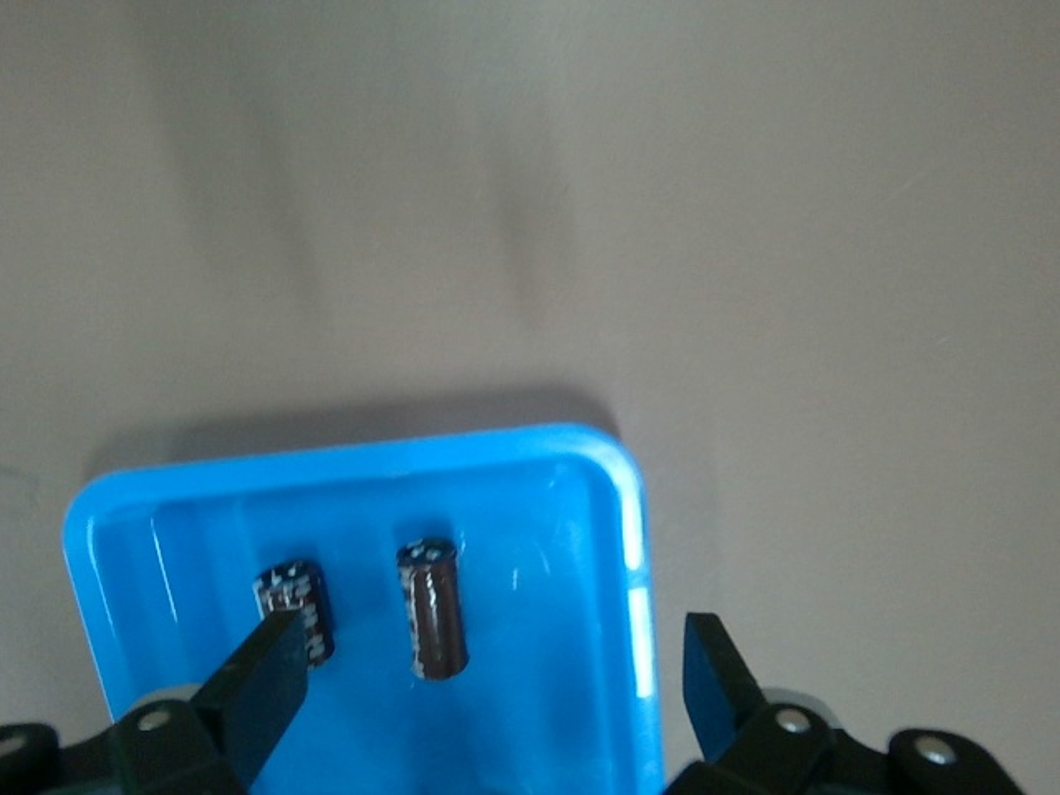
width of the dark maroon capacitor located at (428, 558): 0.024 metres
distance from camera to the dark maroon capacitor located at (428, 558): 0.299 metres
